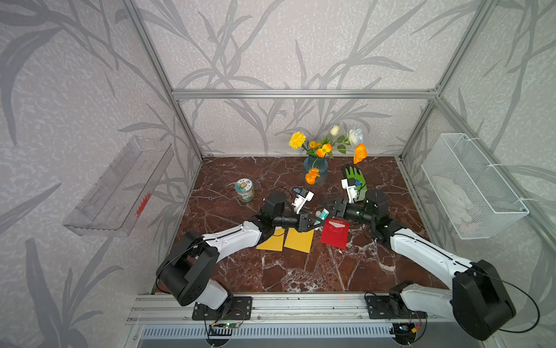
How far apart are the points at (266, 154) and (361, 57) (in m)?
0.694
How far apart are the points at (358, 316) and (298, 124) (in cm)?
86.7
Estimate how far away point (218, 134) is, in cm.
115.8
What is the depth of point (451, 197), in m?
0.783
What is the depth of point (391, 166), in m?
1.196
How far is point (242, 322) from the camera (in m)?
0.722
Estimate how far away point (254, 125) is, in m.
1.116
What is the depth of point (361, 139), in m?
0.839
